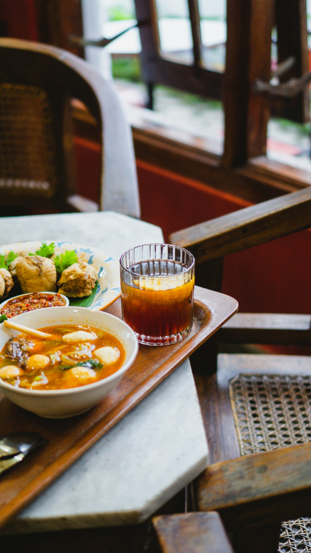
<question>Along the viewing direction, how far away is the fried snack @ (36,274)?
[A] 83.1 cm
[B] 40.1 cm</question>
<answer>A</answer>
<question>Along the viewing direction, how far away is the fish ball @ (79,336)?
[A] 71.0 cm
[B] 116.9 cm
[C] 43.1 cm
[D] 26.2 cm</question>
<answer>A</answer>
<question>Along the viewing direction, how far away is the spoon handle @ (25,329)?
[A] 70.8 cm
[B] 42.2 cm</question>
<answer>A</answer>
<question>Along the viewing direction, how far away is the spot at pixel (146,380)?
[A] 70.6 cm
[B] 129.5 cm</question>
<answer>A</answer>
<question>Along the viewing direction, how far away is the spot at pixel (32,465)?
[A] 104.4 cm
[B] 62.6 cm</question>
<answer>B</answer>
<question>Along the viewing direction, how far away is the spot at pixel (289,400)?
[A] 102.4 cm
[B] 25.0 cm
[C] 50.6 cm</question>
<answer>A</answer>
